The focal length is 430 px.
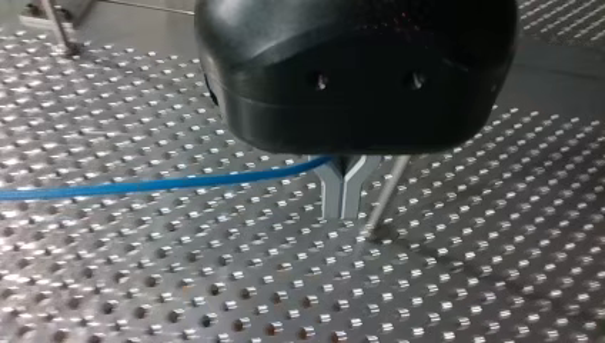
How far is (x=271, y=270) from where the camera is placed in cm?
28.7

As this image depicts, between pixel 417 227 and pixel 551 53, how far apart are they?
290 millimetres

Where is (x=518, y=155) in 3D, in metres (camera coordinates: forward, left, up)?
(0.374, -0.182, 0.022)

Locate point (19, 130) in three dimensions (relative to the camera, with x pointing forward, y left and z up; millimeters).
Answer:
(331, 218, 38)

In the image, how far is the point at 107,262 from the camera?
279mm

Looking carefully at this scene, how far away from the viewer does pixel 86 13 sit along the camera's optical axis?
42.0cm

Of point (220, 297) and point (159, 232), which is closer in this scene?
point (220, 297)

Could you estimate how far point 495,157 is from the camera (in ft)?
1.211

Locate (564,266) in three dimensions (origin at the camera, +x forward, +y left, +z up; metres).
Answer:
(0.315, -0.186, -0.062)

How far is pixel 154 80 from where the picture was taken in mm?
378

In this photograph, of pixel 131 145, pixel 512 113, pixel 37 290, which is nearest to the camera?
pixel 37 290

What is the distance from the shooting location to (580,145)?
1.277 feet

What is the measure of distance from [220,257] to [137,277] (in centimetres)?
5.2

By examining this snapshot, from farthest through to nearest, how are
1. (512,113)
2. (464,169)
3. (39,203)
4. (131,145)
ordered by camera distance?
1. (512,113)
2. (464,169)
3. (131,145)
4. (39,203)

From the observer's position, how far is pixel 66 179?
0.310 meters

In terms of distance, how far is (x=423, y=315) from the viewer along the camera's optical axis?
282 millimetres

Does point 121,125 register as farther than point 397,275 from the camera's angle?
Yes

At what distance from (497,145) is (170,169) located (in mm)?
273

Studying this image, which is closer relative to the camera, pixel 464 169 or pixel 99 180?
pixel 99 180

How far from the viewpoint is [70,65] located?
1.238ft

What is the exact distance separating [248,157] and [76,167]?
0.409 ft

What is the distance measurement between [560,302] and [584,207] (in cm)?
9.4

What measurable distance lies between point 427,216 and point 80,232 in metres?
0.245
